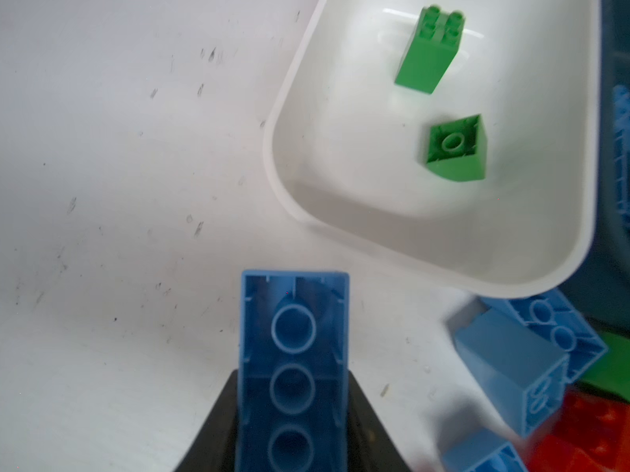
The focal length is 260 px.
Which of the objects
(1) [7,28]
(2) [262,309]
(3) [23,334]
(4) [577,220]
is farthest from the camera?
(1) [7,28]

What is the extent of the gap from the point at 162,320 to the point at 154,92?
0.586 feet

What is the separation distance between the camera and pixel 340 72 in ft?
0.747

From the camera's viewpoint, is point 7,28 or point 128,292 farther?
point 7,28

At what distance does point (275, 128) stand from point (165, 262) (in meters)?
0.118

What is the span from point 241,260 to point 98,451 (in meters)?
0.133

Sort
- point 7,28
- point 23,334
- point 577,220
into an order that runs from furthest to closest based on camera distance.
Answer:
point 7,28
point 23,334
point 577,220

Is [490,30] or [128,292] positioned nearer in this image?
[128,292]

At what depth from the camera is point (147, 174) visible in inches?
7.66

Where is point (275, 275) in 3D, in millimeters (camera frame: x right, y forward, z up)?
(-12, 77, -11)

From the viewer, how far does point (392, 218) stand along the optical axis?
0.199 meters

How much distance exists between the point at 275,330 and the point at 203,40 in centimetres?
26.8

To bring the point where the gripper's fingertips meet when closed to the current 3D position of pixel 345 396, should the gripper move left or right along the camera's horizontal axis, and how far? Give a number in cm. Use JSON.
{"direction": "right", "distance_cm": 1.8}

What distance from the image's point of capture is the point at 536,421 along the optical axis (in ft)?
0.550

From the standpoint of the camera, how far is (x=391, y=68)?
23.4cm

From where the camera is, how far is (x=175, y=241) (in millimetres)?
183

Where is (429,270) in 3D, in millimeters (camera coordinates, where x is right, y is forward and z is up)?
(50, 123, -14)

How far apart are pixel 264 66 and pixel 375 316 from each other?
8.42 inches

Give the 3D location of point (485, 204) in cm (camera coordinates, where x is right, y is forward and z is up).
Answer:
(12.1, 20.4, 2.1)

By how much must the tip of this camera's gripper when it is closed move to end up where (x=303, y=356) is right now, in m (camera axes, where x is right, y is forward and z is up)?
(0.006, -0.016, 0.016)

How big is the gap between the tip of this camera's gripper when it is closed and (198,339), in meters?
0.100

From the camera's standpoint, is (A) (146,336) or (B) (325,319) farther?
(A) (146,336)

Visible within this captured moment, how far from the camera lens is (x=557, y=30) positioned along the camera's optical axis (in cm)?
19.3

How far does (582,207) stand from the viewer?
0.138 meters

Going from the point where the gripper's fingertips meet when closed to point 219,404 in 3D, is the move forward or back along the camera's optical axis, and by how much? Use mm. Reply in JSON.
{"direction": "back", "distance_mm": 20}

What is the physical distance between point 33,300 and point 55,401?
0.212ft

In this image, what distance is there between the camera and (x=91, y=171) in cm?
19.1
